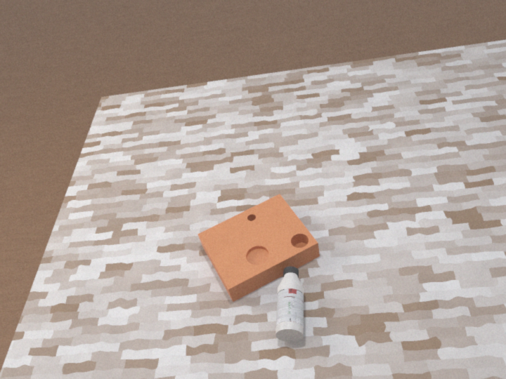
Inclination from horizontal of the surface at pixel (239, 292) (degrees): 90
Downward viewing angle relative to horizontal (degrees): 46
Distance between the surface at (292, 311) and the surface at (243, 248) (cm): 17.9
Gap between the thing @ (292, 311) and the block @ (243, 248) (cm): 0.7
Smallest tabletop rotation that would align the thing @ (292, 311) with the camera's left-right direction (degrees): 86
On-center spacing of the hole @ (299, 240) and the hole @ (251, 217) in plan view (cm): 12.4
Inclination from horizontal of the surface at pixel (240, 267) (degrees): 0
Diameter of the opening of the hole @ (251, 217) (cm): 1.9
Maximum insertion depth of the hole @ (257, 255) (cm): 1.0
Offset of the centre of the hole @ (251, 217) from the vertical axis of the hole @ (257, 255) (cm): 10.1
